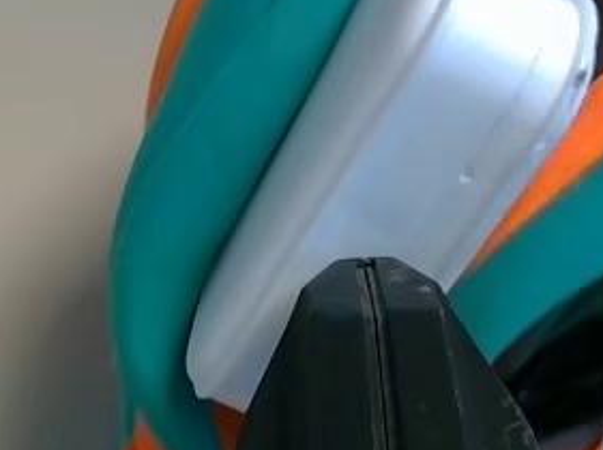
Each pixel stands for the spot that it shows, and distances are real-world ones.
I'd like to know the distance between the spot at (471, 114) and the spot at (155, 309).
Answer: 0.066 m
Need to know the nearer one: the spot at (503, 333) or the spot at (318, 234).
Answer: the spot at (318, 234)
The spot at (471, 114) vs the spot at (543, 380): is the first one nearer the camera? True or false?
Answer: true
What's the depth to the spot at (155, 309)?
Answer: 0.155 m
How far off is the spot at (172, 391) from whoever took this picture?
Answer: 0.161 m
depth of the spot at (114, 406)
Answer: 0.314 m
